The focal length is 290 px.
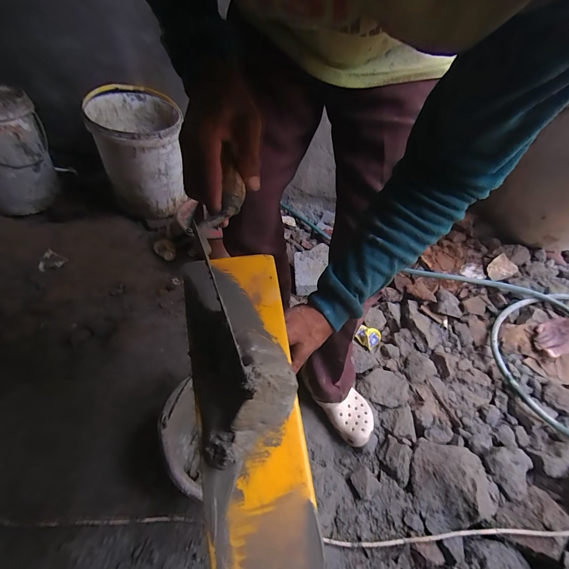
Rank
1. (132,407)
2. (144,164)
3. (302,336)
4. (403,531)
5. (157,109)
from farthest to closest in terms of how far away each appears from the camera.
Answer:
1. (157,109)
2. (144,164)
3. (132,407)
4. (403,531)
5. (302,336)

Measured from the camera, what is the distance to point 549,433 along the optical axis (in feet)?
2.411

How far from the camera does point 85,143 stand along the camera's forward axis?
3.910 feet

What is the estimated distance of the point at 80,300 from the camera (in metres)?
0.927

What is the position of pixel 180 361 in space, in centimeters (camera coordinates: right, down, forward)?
(-30.2, 22.3, 83.3)

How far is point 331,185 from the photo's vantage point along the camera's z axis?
140.7 cm

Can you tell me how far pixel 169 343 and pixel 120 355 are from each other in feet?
0.421

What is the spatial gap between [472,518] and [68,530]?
806mm

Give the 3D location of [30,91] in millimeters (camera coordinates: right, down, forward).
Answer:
(-867, -658, 980)

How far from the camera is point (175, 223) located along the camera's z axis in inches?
48.21

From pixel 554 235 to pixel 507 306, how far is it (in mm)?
316

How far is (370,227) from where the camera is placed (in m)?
0.353

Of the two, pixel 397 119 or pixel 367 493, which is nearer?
pixel 397 119

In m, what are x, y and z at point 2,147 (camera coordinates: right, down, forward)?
(-0.929, -0.450, 0.944)

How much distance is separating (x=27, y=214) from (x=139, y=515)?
3.792 feet

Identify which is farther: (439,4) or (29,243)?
(29,243)

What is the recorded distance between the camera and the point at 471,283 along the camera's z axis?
1055 millimetres

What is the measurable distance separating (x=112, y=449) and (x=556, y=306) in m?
1.374

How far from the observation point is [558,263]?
112.4 centimetres

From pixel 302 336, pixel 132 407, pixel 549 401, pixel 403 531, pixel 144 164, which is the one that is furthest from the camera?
pixel 144 164

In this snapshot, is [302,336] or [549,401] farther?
[549,401]

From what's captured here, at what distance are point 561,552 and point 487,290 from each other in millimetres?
709

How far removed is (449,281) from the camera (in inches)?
41.38
